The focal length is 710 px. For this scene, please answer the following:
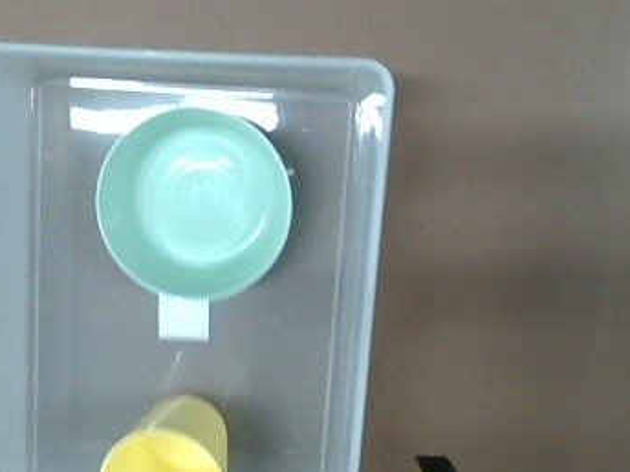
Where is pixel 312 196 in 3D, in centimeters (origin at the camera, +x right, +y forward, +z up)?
(-0.3, 47.3, 2.6)

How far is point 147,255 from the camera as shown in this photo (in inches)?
18.30

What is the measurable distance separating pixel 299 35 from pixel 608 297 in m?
0.263

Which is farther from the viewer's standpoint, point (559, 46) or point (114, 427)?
point (114, 427)

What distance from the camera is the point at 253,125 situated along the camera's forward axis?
1.530 ft

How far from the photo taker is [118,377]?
0.492 metres

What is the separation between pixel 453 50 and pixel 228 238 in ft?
0.622

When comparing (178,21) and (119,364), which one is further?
(119,364)

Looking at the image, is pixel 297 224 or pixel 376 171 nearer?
pixel 376 171

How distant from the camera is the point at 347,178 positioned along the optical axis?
0.471m

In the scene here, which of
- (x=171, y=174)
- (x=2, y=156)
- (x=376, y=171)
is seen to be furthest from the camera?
(x=171, y=174)

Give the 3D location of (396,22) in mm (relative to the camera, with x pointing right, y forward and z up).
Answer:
(51, 456, 136)

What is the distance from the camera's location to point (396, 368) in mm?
488

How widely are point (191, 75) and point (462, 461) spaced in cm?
31.4

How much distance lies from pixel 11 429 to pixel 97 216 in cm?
16.9

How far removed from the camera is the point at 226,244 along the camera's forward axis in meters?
0.475

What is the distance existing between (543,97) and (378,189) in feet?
0.506

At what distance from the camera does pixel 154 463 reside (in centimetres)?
45.8

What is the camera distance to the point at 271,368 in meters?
0.490

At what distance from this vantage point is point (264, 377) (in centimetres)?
49.1

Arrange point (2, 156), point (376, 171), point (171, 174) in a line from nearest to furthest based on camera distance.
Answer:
point (376, 171) → point (2, 156) → point (171, 174)

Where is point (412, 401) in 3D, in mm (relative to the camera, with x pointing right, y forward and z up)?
(65, 491, -112)
